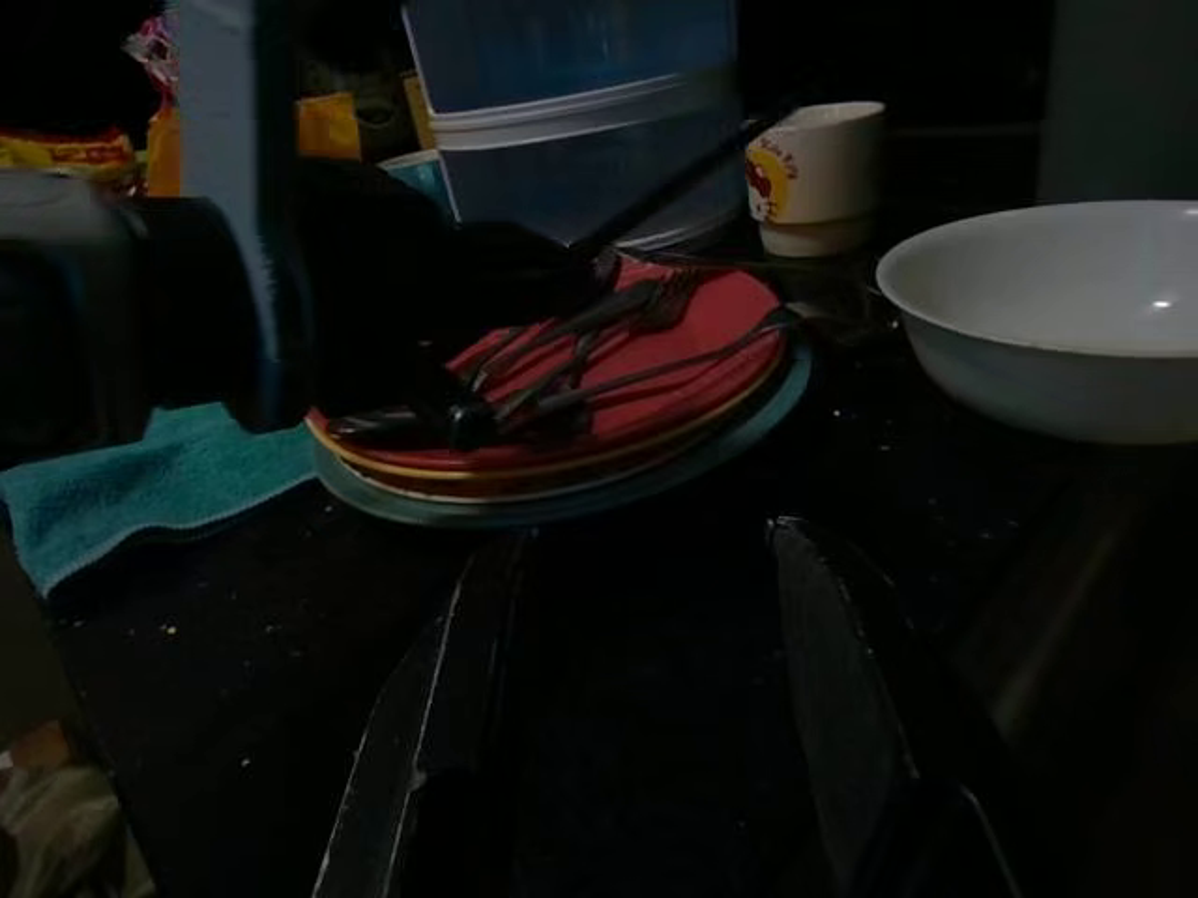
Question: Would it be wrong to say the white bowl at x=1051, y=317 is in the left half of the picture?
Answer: Yes

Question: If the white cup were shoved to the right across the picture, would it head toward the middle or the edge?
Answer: The edge

